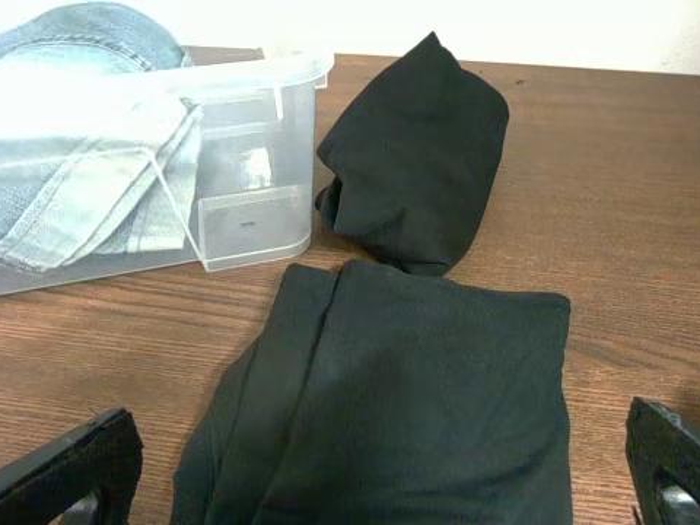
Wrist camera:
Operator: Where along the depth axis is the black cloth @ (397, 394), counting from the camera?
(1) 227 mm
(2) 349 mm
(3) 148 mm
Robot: 1
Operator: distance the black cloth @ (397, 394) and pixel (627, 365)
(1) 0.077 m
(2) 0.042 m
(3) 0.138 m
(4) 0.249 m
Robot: 3
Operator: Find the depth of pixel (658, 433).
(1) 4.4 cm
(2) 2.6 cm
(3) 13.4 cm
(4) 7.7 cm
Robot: 4
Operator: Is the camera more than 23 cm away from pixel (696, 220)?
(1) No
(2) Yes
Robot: 2
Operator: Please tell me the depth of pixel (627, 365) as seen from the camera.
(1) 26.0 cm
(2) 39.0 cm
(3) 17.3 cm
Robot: 1
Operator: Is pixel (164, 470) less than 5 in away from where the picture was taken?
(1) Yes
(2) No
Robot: 2
